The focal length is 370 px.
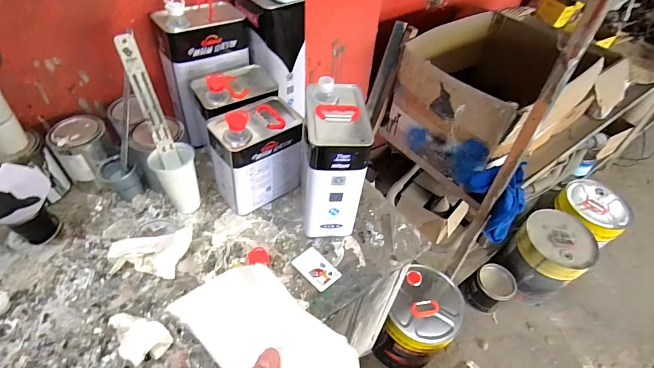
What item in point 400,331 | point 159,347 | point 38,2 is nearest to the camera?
point 159,347

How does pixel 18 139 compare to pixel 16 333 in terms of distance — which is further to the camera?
pixel 18 139

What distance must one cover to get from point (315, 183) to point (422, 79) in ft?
1.609

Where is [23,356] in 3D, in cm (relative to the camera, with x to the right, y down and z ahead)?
(-47.3, 26.8, 57.4)

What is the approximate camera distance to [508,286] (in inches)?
56.58

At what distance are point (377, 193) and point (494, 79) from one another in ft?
2.308

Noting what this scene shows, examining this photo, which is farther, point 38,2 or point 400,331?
point 400,331

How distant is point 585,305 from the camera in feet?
5.344

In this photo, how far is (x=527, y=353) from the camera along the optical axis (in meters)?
1.430

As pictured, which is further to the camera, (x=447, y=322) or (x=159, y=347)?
(x=447, y=322)

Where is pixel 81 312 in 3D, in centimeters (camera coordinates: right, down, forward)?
(-41.2, 21.6, 61.8)

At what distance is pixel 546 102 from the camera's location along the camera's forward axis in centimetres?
73.7

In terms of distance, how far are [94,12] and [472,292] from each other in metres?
1.523

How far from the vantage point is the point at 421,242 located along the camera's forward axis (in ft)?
2.538

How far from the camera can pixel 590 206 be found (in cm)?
149.3

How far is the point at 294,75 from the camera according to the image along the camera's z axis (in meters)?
0.868

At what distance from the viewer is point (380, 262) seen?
0.738 meters

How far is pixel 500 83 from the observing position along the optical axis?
1.239m

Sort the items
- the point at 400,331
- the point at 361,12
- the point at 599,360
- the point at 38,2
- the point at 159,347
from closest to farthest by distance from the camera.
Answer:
the point at 159,347 < the point at 38,2 < the point at 361,12 < the point at 400,331 < the point at 599,360

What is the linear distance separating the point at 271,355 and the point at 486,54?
1213 millimetres

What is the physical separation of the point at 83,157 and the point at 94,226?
0.458 ft

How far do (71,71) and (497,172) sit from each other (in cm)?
96.8

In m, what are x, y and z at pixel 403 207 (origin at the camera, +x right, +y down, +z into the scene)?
(0.297, 0.091, 1.431)
